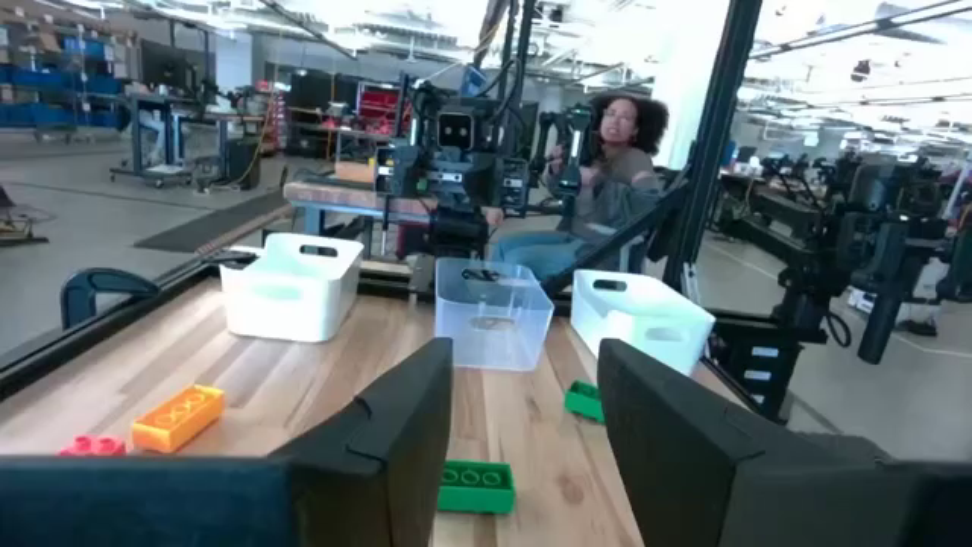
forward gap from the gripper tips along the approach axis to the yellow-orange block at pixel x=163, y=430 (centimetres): 20.6
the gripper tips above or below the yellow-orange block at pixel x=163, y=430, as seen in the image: above
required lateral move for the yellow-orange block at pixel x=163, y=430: left
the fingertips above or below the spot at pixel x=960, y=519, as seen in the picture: above
